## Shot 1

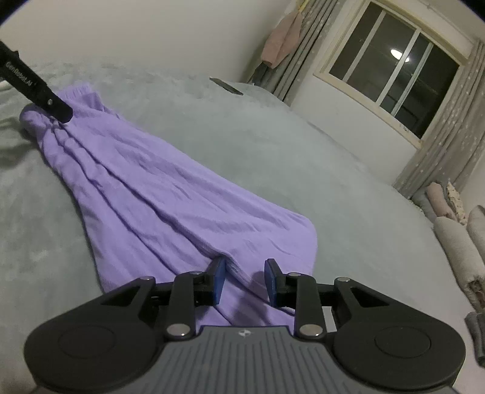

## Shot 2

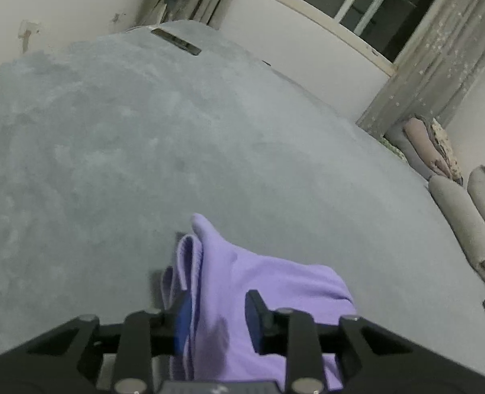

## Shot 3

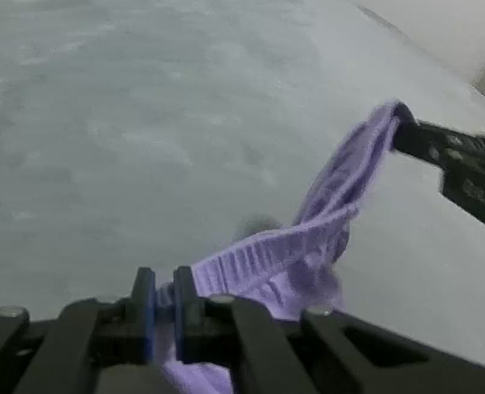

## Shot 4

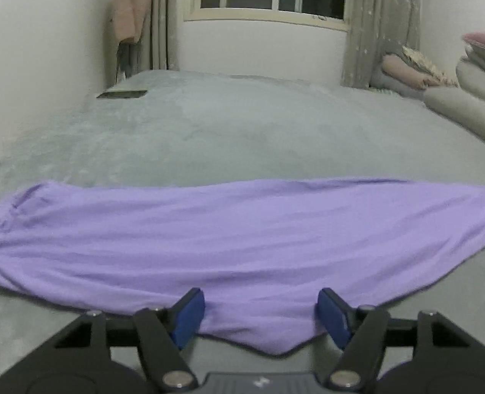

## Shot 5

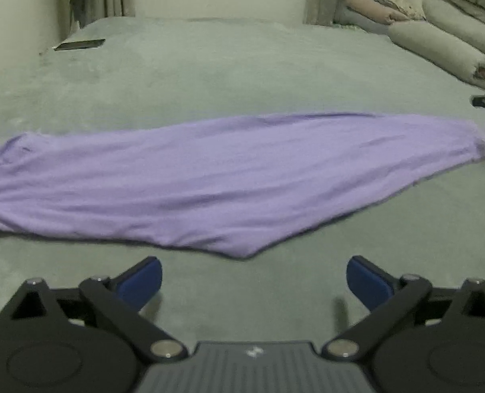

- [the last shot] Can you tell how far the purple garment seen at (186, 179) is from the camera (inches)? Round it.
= 9
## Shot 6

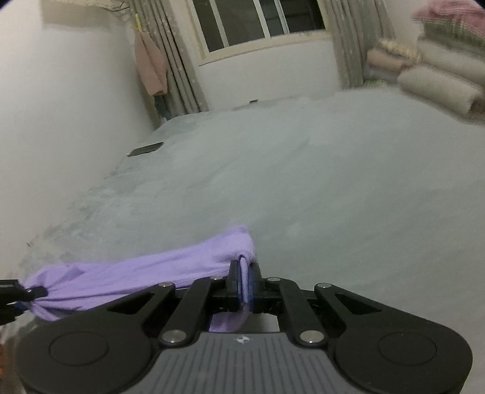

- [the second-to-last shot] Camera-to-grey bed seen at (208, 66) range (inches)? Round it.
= 21
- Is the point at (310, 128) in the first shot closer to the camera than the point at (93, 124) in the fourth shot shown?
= No
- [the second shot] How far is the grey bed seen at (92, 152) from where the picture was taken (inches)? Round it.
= 11
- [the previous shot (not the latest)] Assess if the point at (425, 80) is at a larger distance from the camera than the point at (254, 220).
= Yes
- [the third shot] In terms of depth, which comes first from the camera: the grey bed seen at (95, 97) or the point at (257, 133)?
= grey bed seen at (95, 97)
